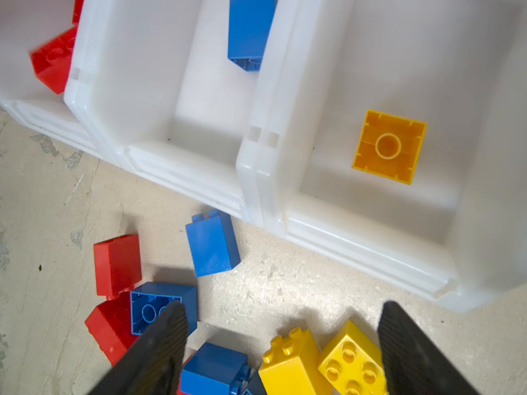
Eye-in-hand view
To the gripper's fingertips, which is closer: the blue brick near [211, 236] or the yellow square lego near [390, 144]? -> the yellow square lego
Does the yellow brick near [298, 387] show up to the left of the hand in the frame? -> no
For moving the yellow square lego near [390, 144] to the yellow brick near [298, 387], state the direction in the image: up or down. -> down
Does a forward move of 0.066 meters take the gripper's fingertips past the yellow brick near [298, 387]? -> yes
